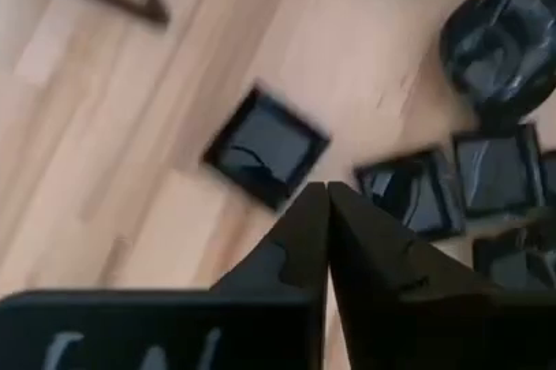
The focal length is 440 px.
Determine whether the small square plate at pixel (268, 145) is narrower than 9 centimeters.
yes
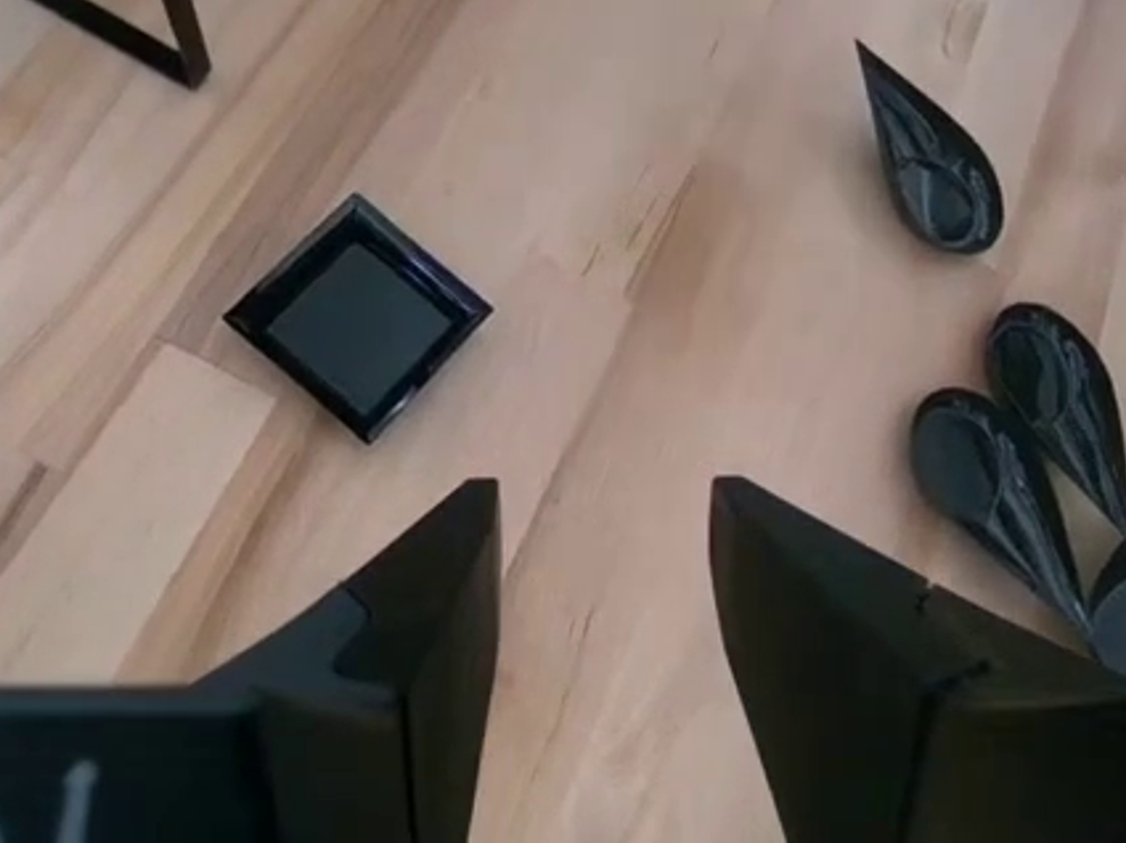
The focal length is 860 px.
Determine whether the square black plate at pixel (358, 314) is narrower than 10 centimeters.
yes
